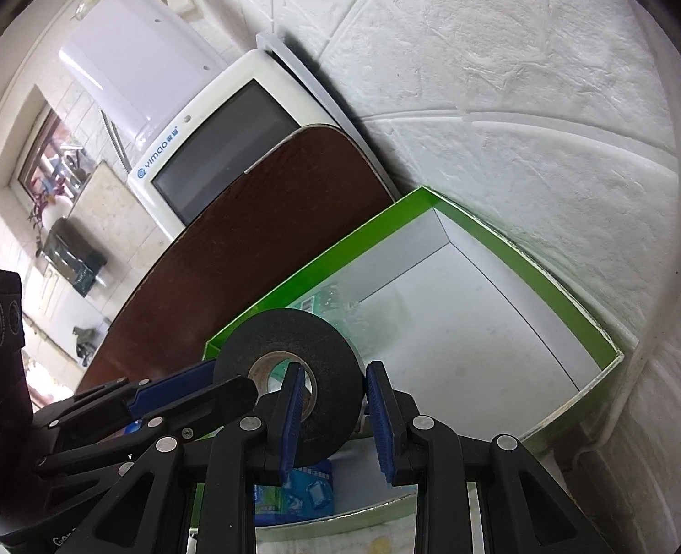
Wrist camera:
(1) Of the two, the spot at pixel (381, 171) and the spot at pixel (573, 332), which one is farther back?
1. the spot at pixel (381, 171) 2. the spot at pixel (573, 332)
Solution: 1. the spot at pixel (381, 171)
(2) Of the two, the spot at pixel (489, 250) and the spot at pixel (147, 367), which one is farther back?
1. the spot at pixel (147, 367) 2. the spot at pixel (489, 250)
Solution: 1. the spot at pixel (147, 367)
(3) Of the two, the spot at pixel (524, 216) and the spot at pixel (554, 186), which one is farther back?
1. the spot at pixel (524, 216) 2. the spot at pixel (554, 186)
Solution: 1. the spot at pixel (524, 216)
(4) The spot at pixel (113, 408) is how far from the camera?
1. 39.1 cm 2. 78.5 cm 3. 19.5 cm 4. 9.7 cm
Solution: 4. 9.7 cm
(5) What's the 3D distance the spot at pixel (147, 367) to the spot at pixel (524, 216)?
1. 41.9 cm 2. 19.6 cm
Solution: 1. 41.9 cm
(6) What is the Euclidean distance between the spot at pixel (573, 332) and the spot at pixel (489, 250)?
1. 16.7 cm 2. 8.3 cm
Solution: 2. 8.3 cm
(7) need distance the spot at pixel (113, 408) to the spot at pixel (554, 186)
1. 22.1 cm 2. 10.3 cm
Solution: 1. 22.1 cm
